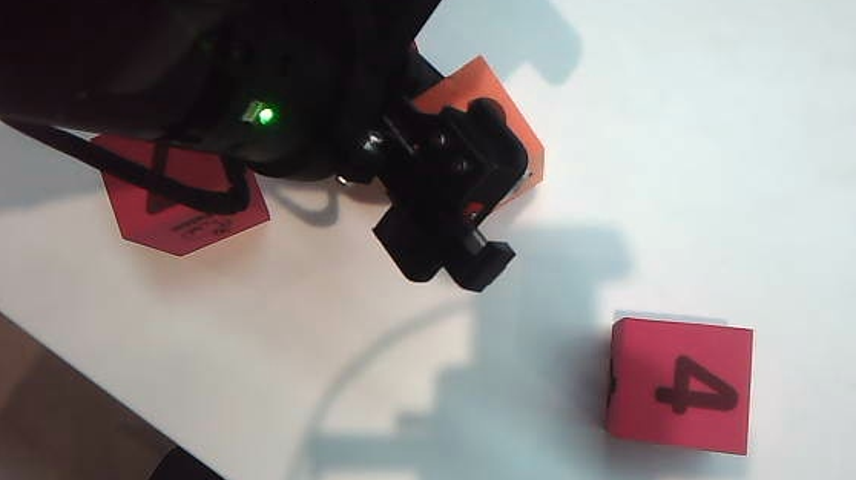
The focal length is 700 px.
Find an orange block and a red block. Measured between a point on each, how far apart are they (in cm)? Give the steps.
Orange block: pixel (474, 82), depth ~ 30.2 cm
Red block: pixel (680, 376), depth ~ 27.8 cm
Difference in the image plane ~ 14.9 cm
Depth difference = 30.2 - 27.8 = 2.4 cm
Total distance = sqrt(difference in the image plane**2 + depth difference**2) = sqrt(14.9**2 + 2.4**2) = 15.1 cm
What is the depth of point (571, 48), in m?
0.35
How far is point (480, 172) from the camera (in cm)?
20.2
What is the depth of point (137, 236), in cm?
31.3
